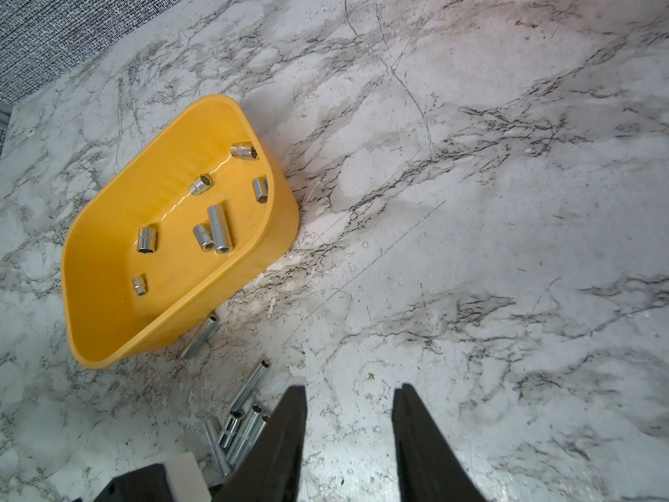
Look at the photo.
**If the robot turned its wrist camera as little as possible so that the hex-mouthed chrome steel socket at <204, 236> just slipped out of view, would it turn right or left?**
Right.

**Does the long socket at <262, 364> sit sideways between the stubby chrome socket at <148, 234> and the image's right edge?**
Yes.

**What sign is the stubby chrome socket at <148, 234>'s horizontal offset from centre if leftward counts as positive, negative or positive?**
Positive.

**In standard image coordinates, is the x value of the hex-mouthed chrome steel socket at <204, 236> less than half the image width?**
Yes.

